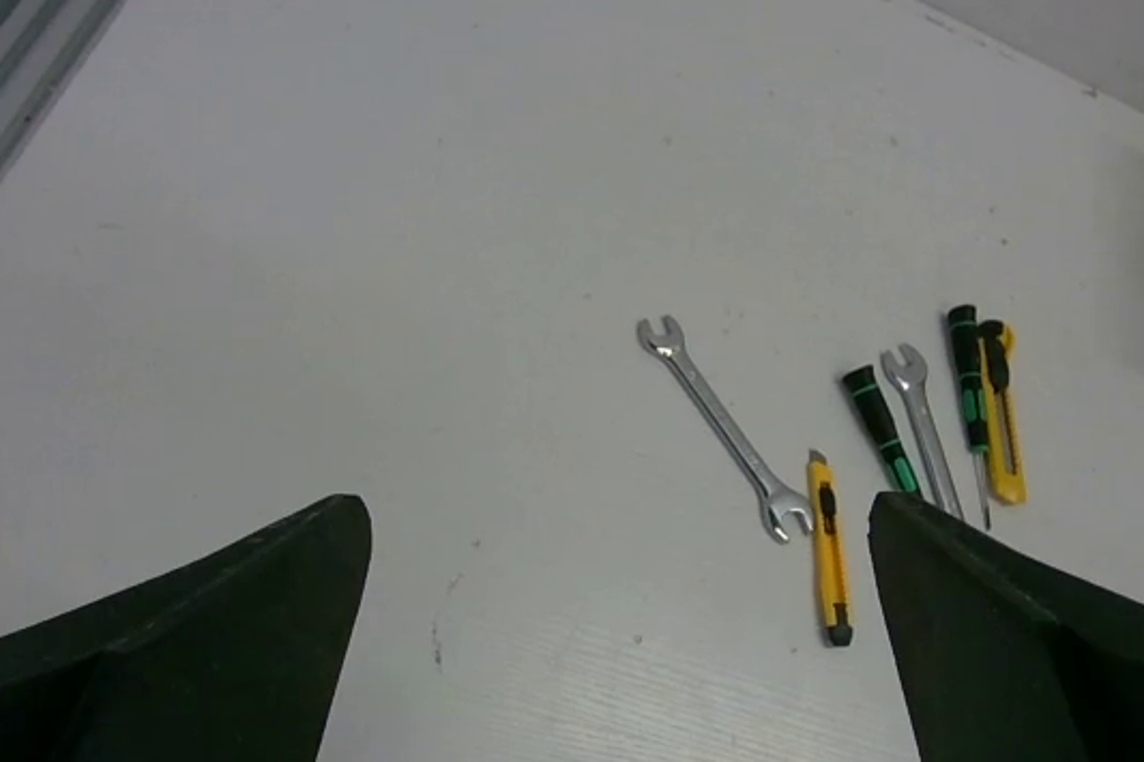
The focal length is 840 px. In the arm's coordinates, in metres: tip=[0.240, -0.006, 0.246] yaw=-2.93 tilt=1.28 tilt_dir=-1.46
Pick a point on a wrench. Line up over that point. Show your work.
Wrench: pixel (780, 503)
Spot straight below the gripper: (460, 652)
Offset right in the image ≈ 0.161 m
Offset up in the image ≈ 0.082 m
Image right, in the arm's axes = (cos(yaw), sin(yaw)) = (cos(-2.93), sin(-2.93)) = (-0.978, -0.210)
Image up, in the arm's axes = (-sin(yaw), cos(yaw)) = (0.210, -0.978)
Move = offset right × image right + offset up × image up = 0.161 × (-0.978, -0.210) + 0.082 × (0.210, -0.978) = (-0.140, -0.114) m
Target = tip + move = (0.240, -0.006) + (-0.140, -0.114) = (0.100, -0.120) m
Length of the move = √((-0.140)² + (-0.114)²) = 0.181 m
Lined up to begin with (within 0.02 m)? 0.181 ≥ 0.02, so no
